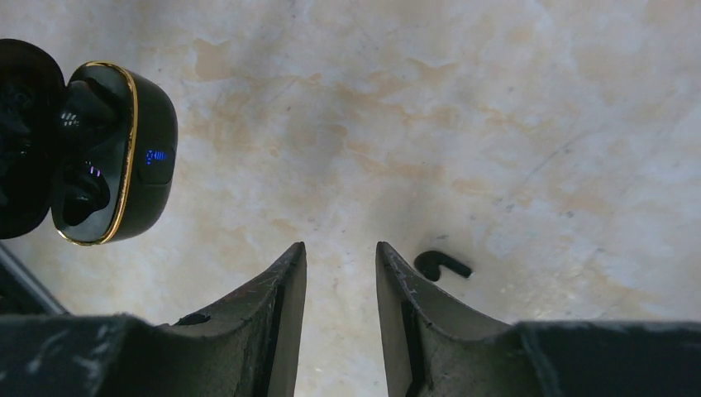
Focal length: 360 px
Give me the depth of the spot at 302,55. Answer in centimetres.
22.2 cm
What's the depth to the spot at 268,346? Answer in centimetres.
7.3 cm
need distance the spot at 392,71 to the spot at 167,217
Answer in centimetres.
18.9 cm
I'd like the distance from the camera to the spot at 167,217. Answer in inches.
10.3 in
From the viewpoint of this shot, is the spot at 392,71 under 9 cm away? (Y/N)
N
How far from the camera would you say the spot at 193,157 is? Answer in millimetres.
251 mm
